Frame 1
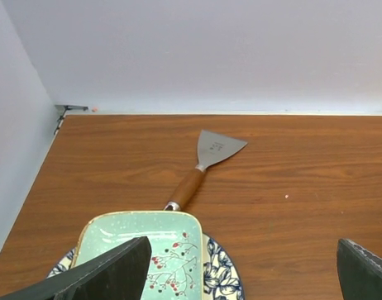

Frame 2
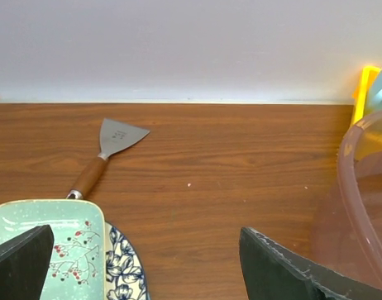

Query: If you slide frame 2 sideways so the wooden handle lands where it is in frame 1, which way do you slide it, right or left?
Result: Right.
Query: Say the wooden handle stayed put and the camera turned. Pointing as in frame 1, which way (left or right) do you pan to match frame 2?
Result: Right.
